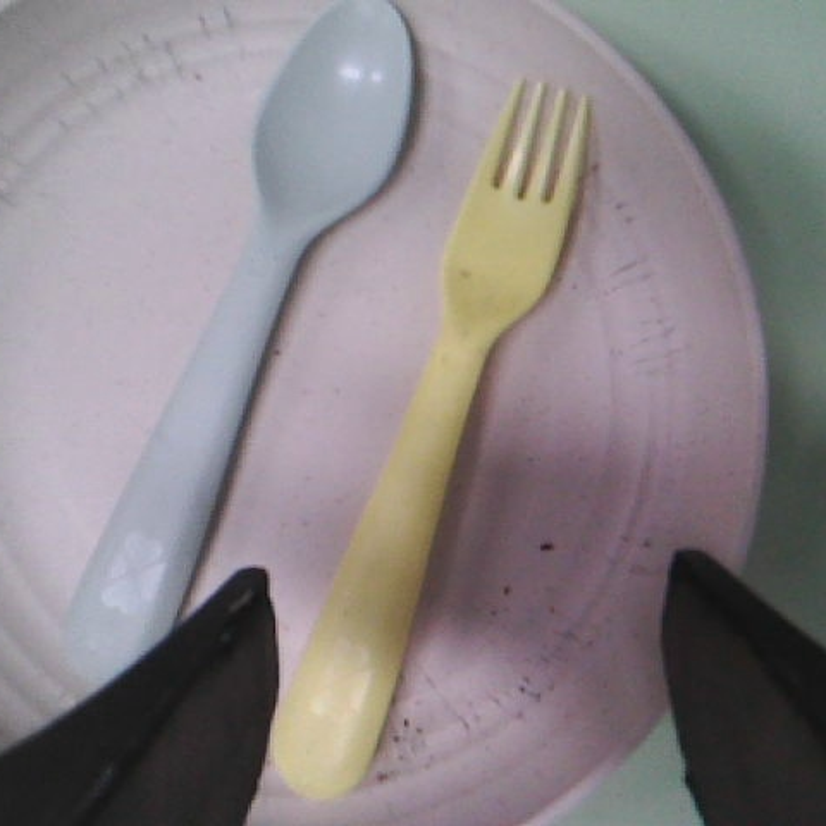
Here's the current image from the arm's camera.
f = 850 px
1. Measuring sideways from the plate near (x=86, y=188), which edge of the frame, left or right, could a ruler reach only in the longest distance?
Right.
2. Would turning the camera left swing it away from or toward the plate near (x=86, y=188)?
Toward.
